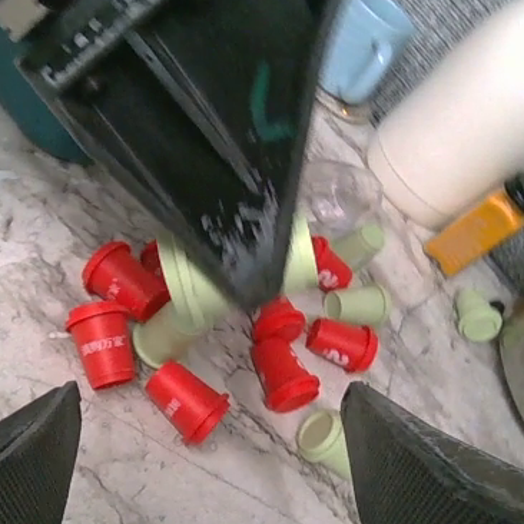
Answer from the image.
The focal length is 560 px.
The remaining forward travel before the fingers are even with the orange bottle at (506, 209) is 31.4 centimeters.
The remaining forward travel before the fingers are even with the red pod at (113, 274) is 14.8 centimeters.
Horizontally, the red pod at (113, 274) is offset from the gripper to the left.
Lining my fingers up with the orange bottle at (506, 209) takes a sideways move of 25.4 centimeters right.
